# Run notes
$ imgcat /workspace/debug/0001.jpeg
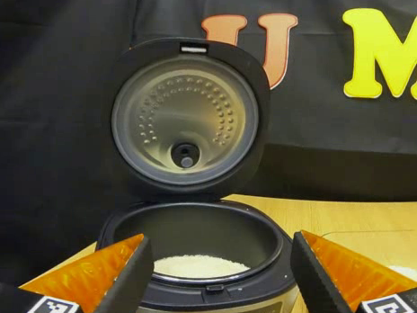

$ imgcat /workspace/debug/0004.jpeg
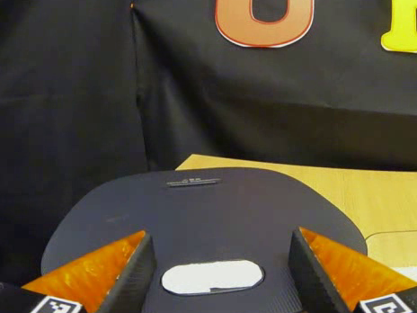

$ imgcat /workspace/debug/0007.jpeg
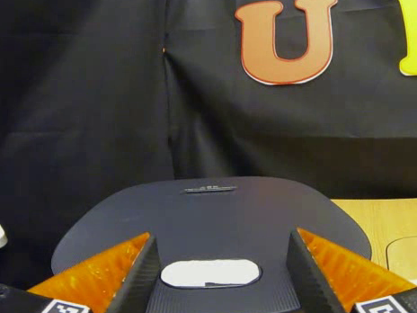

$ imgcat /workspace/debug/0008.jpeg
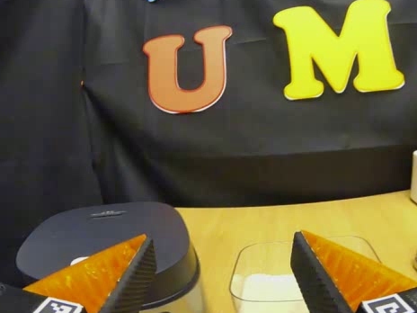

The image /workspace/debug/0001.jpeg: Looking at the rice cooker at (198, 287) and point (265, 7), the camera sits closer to the rice cooker at (198, 287).
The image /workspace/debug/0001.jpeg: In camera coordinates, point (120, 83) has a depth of 326 mm.
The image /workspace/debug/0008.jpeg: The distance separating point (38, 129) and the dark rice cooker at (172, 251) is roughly 829 mm.
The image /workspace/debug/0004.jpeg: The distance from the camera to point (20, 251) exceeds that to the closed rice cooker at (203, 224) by 572 mm.
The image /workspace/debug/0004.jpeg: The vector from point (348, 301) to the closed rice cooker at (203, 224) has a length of 128 mm.
